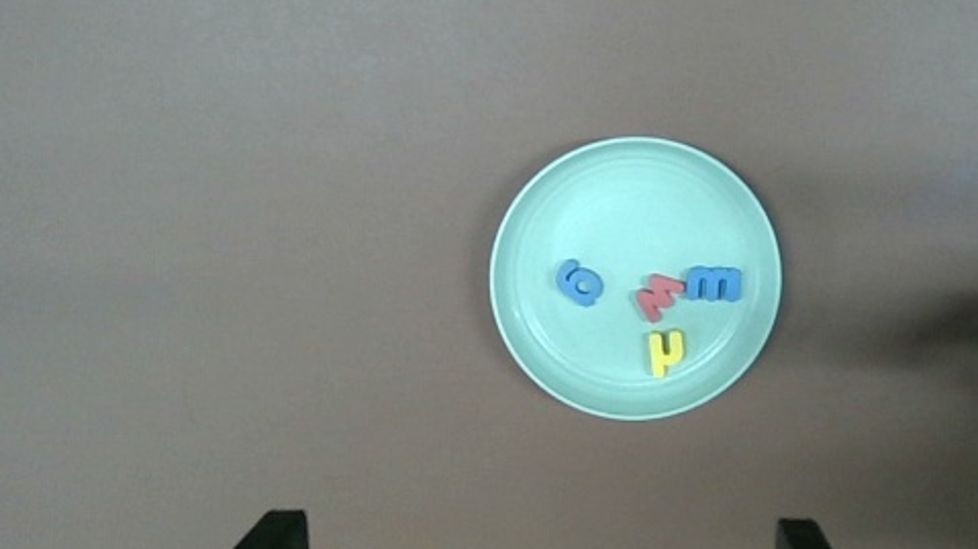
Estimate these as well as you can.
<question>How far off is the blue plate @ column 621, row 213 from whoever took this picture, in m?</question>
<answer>Estimated at 0.555 m.</answer>
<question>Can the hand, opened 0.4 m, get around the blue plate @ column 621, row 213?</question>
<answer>yes</answer>
